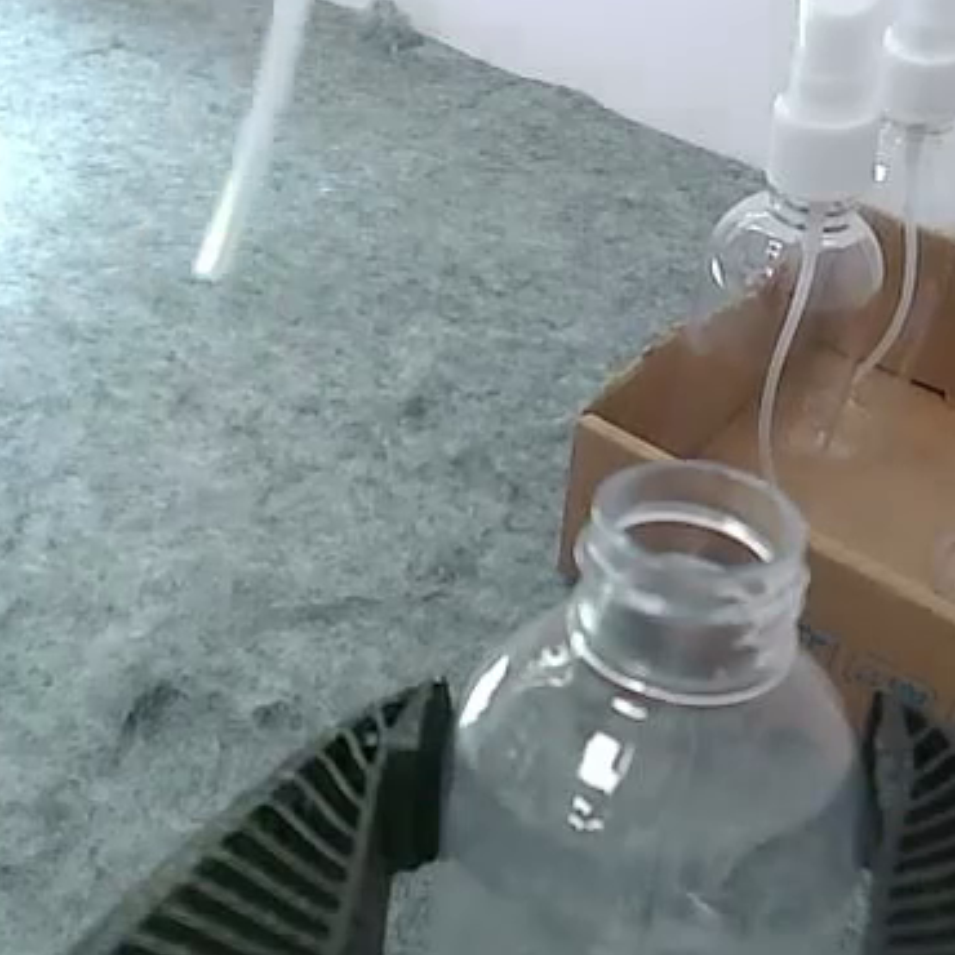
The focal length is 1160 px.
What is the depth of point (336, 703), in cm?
27.0
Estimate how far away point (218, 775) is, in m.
0.25
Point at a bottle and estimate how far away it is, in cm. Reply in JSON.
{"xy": [651, 814], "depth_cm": 11.1}
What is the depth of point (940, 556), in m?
0.33
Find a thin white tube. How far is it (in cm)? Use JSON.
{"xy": [272, 86], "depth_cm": 51.6}
